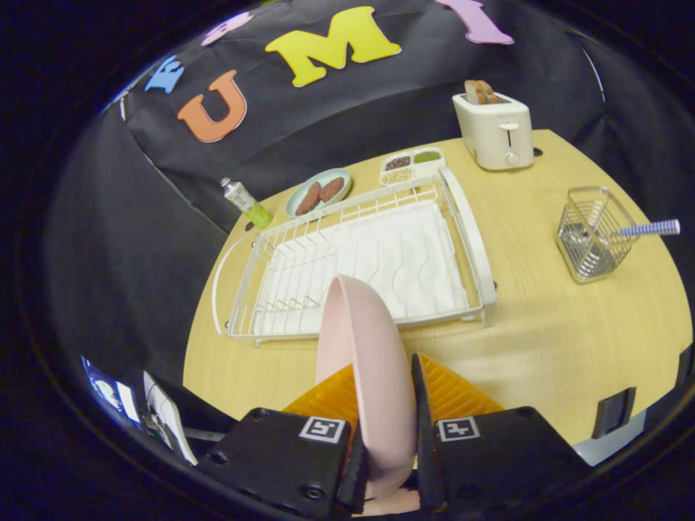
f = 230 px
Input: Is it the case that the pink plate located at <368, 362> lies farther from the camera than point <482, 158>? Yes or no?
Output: no
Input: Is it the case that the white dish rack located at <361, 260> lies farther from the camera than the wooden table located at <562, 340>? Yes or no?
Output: yes
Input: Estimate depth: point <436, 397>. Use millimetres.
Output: It's about 84 mm away.
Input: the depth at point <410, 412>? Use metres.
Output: About 0.075 m from the camera.
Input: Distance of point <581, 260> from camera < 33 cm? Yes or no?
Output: yes
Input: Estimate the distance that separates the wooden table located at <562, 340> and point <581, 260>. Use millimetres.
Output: Close to 115 mm.
